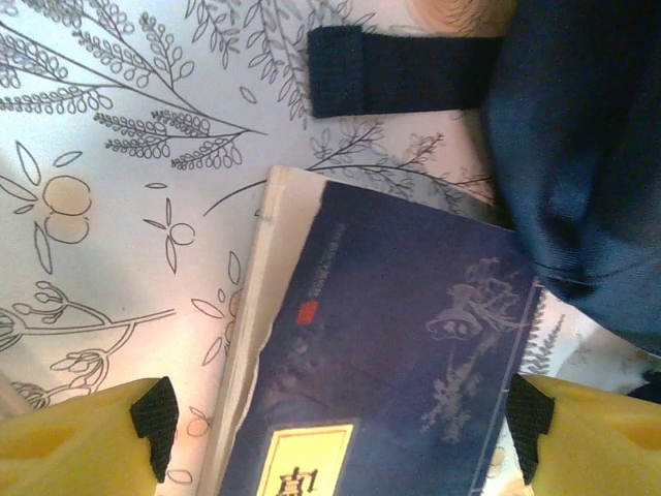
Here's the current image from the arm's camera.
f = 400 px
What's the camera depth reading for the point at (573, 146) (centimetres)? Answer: ~12.3 cm
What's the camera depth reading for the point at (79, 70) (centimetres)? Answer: ~9.7 cm
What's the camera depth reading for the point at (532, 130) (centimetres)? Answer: ~12.6 cm
